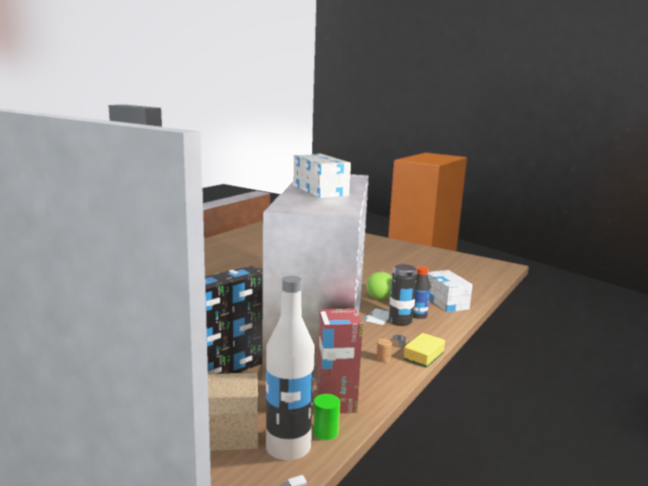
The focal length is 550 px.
Q: The USB stick at pixel (294, 482) closer than the box at pixel (340, 356)? True or false?
A: true
Q: How distant is the USB stick at pixel (294, 482) from the bottle at pixel (289, 379)? Tell me briefly.
A: Just about 6.1 inches.
Q: From this vantage point, how far off is the cylinder at pixel (326, 416)? Tell me briefly.
A: About 37.1 inches from the camera.
Q: How much farther into the scene does the spot at pixel (258, 231) lie than the bottle at pixel (289, 379)? Tell me briefly.
A: 52.8 inches.
Q: depth from camera for the spot at pixel (381, 342)
Tell me briefly.
A: 48.1 inches from the camera.
Q: Tell me the distance from the viewpoint to the spot at pixel (384, 281). Tell me briefly.
A: Roughly 60.3 inches.
Q: Does the spot at pixel (324, 377) appear deeper in the image than the spot at pixel (116, 328)? True or false?
A: true
Q: Is the spot at pixel (321, 315) in excess of 60 inches from the lens? True or false?
A: false
